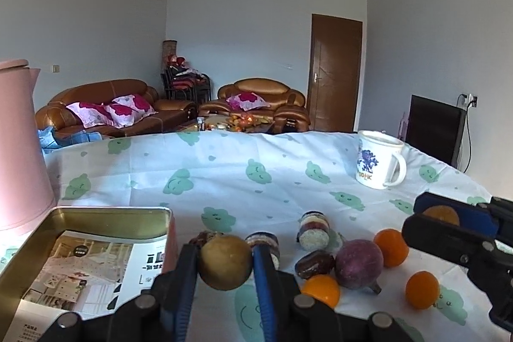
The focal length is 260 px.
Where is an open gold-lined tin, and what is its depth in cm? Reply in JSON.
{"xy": [20, 270], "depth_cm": 18.1}
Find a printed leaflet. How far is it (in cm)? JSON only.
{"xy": [71, 274], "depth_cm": 22.4}
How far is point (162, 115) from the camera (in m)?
3.07
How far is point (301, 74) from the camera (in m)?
3.94
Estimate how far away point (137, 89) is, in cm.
328.4
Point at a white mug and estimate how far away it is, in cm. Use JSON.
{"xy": [377, 161], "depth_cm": 42.3}
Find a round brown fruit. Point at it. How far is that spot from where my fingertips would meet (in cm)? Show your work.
Where the fingertips would meet: at (224, 254), depth: about 13.1 cm
Round brown fruit: at (225, 262), depth: about 10.9 cm
Forward = object depth - fingertip depth = 10.9 - 13.1 = -2.2 cm
Right of the fingertips: about 0.0 cm
Down from the fingertips: about -0.2 cm
Distance = sqrt(forward^2 + right^2 + down^2) = sqrt((-2.2)^2 + 0.0^2 + (-0.2)^2) = 2.2 cm
